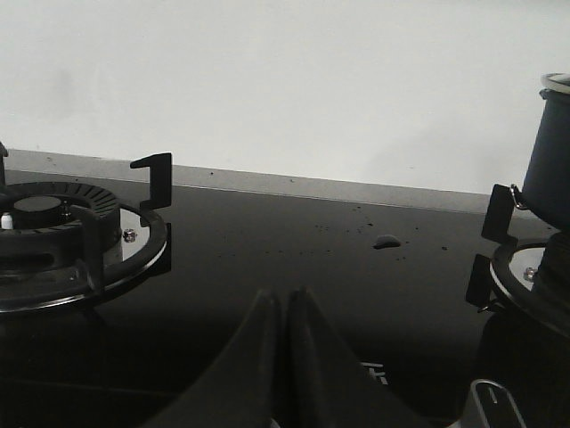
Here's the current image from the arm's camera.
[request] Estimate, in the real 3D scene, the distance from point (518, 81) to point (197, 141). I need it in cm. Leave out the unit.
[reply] 40
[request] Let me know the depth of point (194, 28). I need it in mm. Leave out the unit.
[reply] 520
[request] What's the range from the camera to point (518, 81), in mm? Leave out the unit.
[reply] 531
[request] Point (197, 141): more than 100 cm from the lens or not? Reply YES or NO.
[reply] NO
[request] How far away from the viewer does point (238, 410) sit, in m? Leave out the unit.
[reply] 0.06
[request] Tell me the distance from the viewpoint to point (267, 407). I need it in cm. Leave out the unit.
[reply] 6
